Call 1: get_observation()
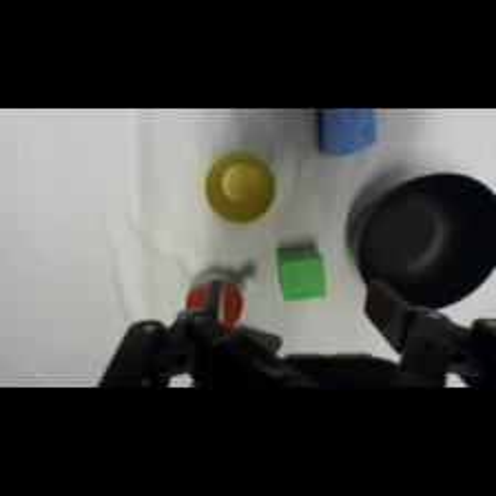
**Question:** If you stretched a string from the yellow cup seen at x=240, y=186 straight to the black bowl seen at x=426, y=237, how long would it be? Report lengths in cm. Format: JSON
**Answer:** {"answer_cm": 27.2}

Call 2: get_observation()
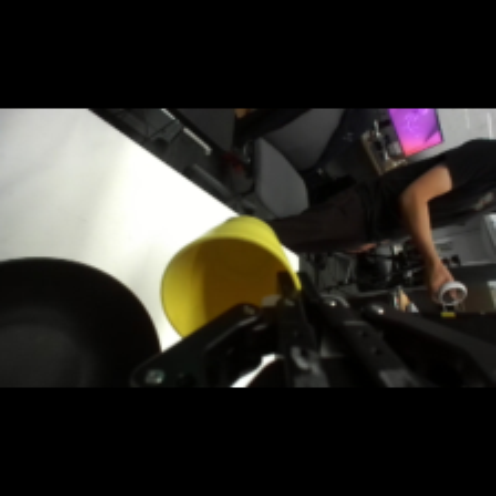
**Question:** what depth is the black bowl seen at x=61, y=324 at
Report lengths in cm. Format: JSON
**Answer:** {"answer_cm": 22.6}

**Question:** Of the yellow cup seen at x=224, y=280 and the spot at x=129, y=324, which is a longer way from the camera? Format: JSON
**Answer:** {"answer": "spot at x=129, y=324"}

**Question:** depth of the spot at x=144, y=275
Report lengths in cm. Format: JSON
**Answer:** {"answer_cm": 30.3}

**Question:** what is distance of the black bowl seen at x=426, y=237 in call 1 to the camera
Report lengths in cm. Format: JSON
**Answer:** {"answer_cm": 37.8}

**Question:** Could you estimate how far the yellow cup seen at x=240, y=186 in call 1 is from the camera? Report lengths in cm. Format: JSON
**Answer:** {"answer_cm": 36.8}

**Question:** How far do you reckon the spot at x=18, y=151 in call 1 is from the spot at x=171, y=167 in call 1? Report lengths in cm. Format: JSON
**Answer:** {"answer_cm": 20.6}

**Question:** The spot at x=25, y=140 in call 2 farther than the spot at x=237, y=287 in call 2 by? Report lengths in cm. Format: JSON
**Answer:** {"answer_cm": 4.1}

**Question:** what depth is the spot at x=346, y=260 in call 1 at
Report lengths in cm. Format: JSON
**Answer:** {"answer_cm": 39.8}

